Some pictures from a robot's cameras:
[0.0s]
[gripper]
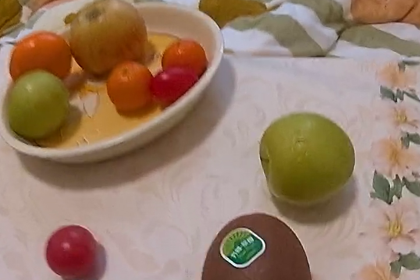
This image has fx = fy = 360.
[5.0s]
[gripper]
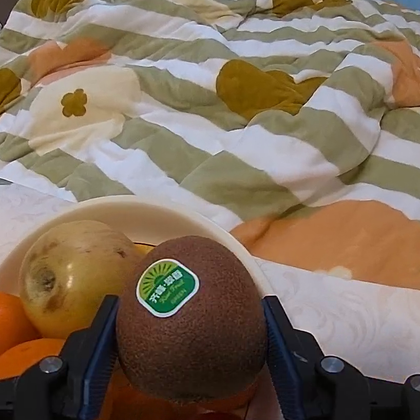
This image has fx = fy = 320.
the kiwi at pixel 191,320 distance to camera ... 0.089 metres
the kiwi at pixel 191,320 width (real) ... 0.049 metres
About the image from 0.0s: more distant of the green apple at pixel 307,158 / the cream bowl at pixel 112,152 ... the cream bowl
